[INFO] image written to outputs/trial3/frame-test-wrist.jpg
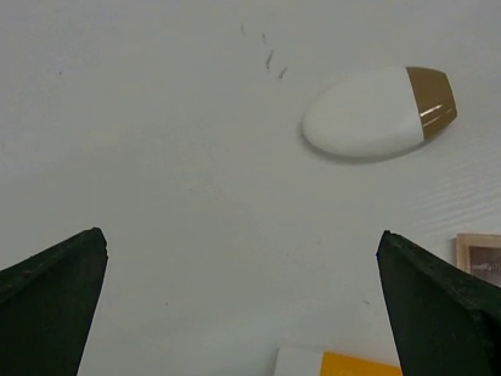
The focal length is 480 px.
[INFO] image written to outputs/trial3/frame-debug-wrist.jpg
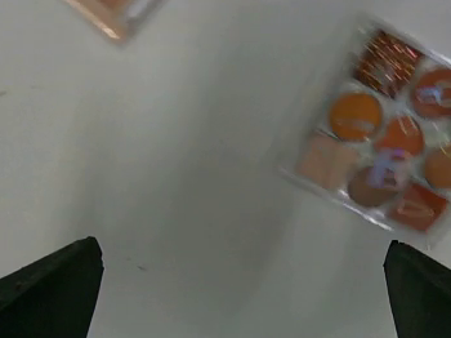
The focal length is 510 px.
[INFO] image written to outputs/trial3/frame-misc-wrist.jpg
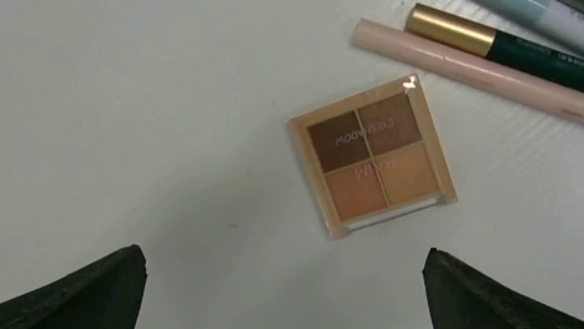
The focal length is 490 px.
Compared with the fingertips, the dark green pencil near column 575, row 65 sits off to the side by 13.1 cm to the right.
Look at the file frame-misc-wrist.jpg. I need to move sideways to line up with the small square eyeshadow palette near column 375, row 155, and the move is 4.3 cm to the right.
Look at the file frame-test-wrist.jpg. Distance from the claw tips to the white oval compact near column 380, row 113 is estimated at 19.4 cm.
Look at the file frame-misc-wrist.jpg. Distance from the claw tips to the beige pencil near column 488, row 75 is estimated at 14.4 cm.
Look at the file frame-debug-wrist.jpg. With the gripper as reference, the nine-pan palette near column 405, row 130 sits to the right.
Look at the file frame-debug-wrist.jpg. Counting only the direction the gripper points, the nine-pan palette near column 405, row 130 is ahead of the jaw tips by 5.4 cm.
